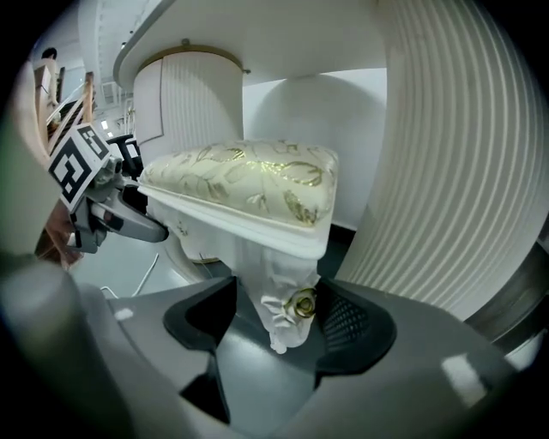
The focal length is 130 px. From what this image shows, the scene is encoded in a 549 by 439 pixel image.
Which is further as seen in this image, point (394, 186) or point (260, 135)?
point (260, 135)

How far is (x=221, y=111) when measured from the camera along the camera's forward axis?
0.960 feet

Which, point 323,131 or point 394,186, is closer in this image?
point 394,186

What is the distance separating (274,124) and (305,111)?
0.161 m

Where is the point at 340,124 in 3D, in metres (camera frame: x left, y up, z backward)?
(-0.251, 0.356, -0.410)

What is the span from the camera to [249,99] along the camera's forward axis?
1.757 ft

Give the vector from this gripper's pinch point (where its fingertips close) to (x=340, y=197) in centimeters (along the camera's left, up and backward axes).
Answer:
(-29.8, 13.9, -44.6)

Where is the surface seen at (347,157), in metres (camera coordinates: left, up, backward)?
(-0.287, 0.237, -0.455)

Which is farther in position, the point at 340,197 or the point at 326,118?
the point at 340,197

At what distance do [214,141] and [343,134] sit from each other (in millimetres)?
463

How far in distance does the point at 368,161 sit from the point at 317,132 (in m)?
0.236

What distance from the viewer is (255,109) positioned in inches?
21.71

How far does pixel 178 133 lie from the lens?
252mm

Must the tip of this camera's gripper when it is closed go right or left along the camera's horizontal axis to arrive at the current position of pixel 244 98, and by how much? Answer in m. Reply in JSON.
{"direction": "left", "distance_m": 0.162}

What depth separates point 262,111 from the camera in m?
0.542

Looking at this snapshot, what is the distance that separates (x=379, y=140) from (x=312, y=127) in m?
0.270

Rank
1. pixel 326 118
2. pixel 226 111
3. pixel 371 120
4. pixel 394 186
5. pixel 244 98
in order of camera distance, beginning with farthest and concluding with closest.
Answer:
pixel 244 98 → pixel 326 118 → pixel 371 120 → pixel 226 111 → pixel 394 186

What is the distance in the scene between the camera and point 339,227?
2.035ft

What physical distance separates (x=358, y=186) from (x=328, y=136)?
0.790 ft

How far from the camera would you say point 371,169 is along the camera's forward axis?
1.396 feet

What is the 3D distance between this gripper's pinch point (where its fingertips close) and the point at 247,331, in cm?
38.6

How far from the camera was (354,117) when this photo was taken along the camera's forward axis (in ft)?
1.217

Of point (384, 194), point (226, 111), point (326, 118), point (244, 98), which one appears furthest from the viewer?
point (244, 98)

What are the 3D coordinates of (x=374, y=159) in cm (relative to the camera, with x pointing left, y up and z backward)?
(-37.5, 21.9, -40.1)

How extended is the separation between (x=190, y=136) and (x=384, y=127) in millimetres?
627

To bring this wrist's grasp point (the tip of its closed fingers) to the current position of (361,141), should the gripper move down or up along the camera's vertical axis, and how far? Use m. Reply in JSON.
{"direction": "up", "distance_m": 0.336}

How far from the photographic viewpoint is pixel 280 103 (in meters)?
0.483
